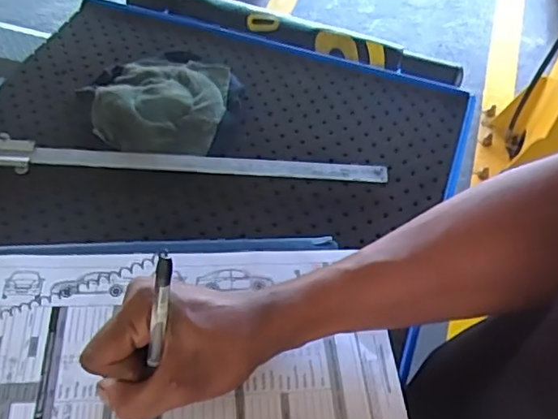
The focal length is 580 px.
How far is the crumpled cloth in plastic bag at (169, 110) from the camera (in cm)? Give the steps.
Edge pixels: (76, 94), (239, 101)
Actual span: about 16.1 cm
Span in the image = sqrt((239 - 76)^2 + (101 - 94)^2) = 163 px
Distance from the camera = focal length * actual span / span in the image = 580 * 16.1 / 163 = 57.3 cm
